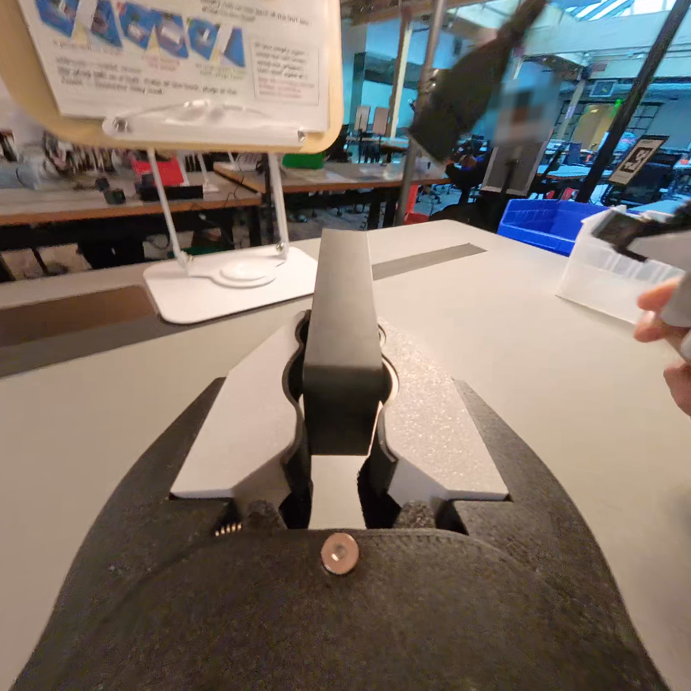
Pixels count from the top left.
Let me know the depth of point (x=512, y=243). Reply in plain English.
Approximately 25.5 inches.
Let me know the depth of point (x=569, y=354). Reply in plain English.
Approximately 13.0 inches.
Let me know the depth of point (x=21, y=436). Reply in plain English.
Approximately 7.7 inches.
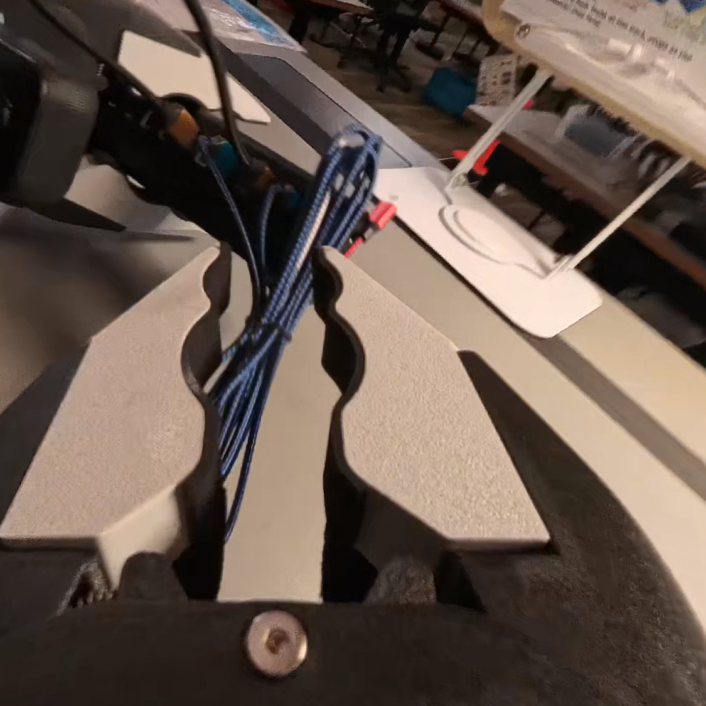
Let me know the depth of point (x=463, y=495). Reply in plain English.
Approximately 3.0 inches.
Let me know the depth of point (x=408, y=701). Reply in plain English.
Approximately 2.1 inches.
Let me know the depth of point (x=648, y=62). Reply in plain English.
Approximately 16.5 inches.
